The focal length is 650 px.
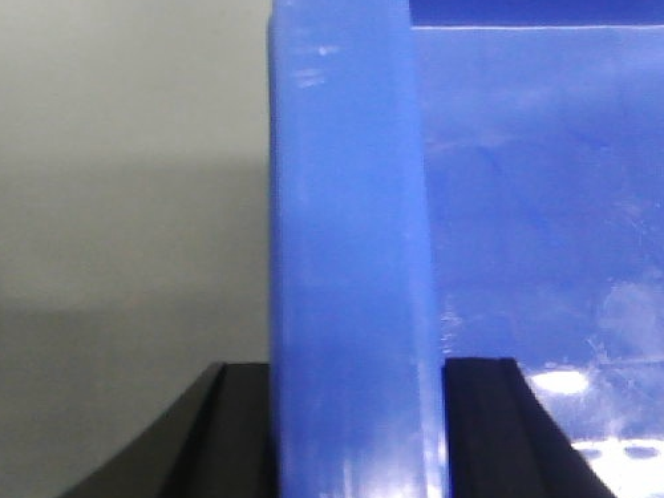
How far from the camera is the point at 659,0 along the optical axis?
290 millimetres

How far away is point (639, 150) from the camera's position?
27.9cm

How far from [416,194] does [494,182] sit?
8.20 inches

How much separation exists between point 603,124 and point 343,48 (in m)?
0.228

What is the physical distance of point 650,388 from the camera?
0.789 ft

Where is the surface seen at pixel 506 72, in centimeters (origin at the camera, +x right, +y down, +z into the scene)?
(7.8, -7.8, 28.7)

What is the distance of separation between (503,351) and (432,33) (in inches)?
5.90

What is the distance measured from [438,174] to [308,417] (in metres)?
0.230

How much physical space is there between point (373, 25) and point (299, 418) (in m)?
0.051

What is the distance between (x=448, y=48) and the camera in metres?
0.301

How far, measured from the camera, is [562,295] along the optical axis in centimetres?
25.9

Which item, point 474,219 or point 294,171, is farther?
point 474,219

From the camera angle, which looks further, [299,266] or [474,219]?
[474,219]

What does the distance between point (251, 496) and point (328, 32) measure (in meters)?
0.057

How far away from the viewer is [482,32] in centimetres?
29.6

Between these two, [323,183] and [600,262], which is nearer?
[323,183]

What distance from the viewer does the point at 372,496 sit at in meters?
0.073

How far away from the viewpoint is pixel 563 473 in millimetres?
77

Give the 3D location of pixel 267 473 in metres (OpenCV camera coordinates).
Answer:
(-0.008, 0.026, 0.080)

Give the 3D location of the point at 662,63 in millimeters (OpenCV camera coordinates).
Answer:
(149, -84, 291)

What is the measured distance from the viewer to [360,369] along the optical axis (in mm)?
76
